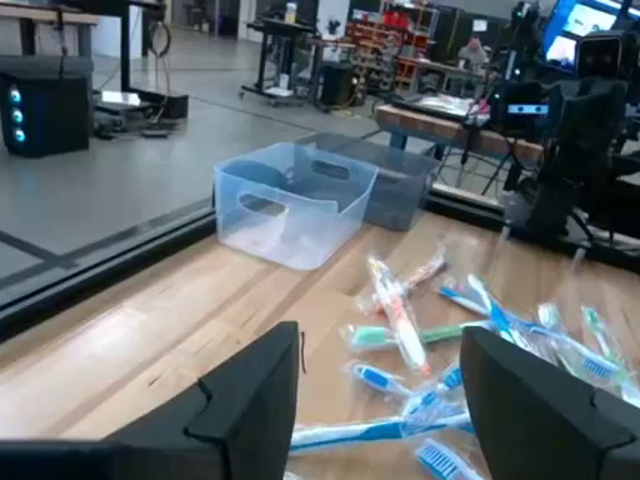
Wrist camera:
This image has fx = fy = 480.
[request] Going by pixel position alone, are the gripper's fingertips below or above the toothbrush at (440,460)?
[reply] Above.
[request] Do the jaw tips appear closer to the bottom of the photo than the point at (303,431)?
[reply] No.
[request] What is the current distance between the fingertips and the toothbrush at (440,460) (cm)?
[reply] 21.5 cm.
